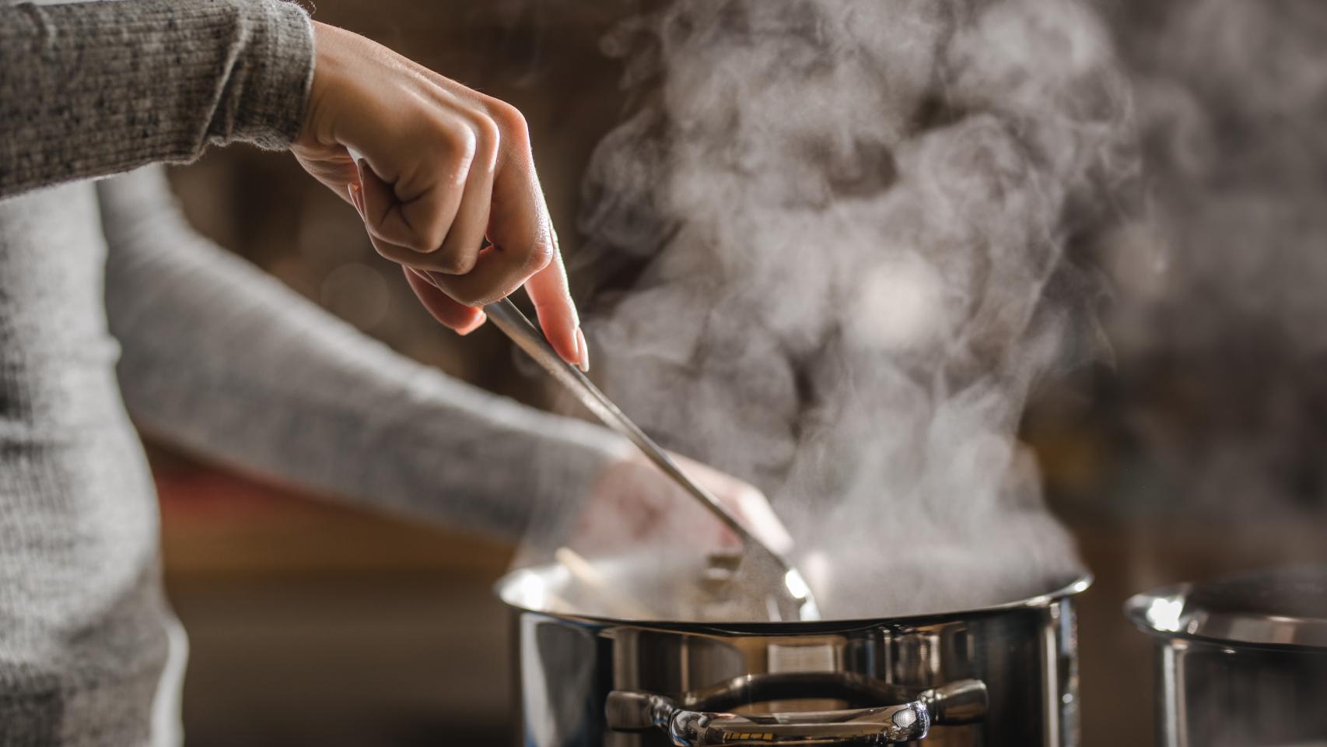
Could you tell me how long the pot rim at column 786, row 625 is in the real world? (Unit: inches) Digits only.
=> 9.1
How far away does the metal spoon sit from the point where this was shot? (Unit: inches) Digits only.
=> 25.8
